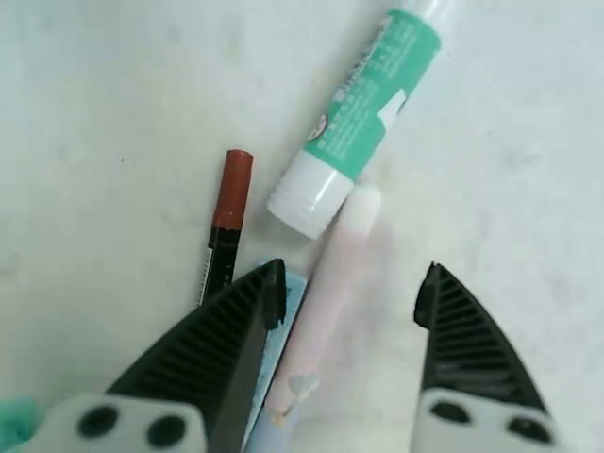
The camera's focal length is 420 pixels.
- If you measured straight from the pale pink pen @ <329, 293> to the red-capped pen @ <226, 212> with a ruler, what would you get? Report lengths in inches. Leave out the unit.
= 1.8
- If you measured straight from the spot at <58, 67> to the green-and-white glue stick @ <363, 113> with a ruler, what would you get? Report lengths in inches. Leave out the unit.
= 4.8
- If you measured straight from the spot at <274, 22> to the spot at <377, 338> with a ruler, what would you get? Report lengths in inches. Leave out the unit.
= 4.8
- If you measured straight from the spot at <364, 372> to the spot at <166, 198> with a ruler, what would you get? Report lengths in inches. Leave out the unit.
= 3.8
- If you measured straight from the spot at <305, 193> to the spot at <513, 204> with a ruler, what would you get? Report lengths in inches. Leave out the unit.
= 2.9
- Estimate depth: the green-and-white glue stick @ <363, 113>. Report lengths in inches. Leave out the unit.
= 5.5
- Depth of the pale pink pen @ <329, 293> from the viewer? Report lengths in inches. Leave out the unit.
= 5.9
